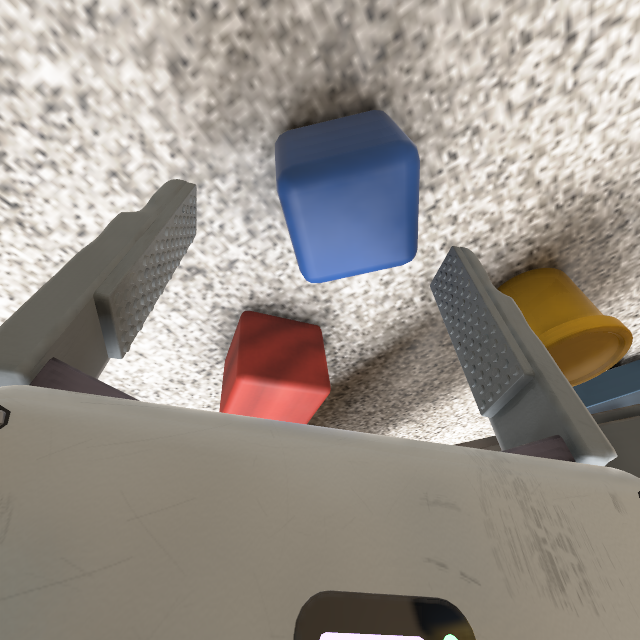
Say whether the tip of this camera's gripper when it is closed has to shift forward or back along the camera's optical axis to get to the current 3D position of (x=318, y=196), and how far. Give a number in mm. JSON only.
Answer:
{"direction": "back", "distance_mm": 18}

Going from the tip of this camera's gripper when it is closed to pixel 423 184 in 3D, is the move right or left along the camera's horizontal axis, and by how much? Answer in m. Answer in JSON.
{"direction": "right", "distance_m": 0.054}

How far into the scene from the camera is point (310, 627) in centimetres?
3.2

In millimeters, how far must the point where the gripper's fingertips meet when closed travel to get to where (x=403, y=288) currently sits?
110

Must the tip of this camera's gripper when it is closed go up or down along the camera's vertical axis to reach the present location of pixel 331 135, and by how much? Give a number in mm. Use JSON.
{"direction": "up", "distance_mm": 41}

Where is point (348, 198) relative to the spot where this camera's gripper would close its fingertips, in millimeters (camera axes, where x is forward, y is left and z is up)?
(-16, -8, 12)

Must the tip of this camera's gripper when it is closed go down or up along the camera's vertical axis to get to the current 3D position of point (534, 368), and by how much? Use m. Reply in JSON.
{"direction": "down", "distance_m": 0.047}

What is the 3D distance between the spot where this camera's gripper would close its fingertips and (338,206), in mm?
18

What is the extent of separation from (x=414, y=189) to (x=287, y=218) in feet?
0.16

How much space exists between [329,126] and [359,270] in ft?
0.20

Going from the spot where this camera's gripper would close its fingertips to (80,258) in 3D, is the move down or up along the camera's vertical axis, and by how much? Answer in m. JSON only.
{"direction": "down", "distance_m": 0.019}

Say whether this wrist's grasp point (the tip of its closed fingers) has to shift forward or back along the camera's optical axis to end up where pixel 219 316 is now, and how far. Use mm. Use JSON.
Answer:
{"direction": "forward", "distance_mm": 93}

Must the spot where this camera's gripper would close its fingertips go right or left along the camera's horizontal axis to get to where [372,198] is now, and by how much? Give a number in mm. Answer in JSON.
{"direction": "right", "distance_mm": 18}

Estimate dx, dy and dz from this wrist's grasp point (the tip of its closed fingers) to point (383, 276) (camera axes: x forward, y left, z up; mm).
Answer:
(84, -40, -4)

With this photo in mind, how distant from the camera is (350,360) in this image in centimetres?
28.7

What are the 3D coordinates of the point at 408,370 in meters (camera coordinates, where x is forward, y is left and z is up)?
(0.307, -0.080, -0.046)

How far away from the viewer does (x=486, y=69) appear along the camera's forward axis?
0.15 meters

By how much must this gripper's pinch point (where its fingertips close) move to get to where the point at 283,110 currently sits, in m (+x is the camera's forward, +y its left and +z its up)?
(0.010, 0.019, 0.061)

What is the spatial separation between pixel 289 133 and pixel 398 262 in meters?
0.07

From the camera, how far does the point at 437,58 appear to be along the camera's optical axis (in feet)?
0.47
